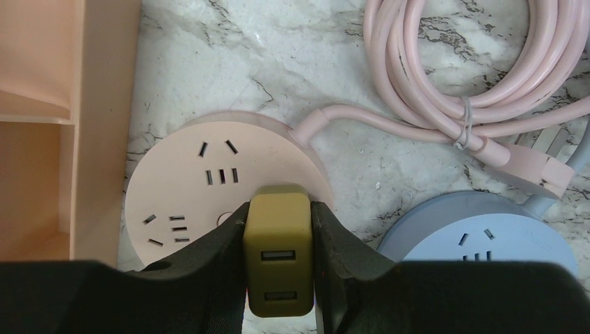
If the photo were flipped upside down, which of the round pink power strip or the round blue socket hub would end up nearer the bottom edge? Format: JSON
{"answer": "the round pink power strip"}
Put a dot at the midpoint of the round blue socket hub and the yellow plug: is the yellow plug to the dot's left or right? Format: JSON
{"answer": "left"}
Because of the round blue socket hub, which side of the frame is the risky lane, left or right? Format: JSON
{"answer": "right"}
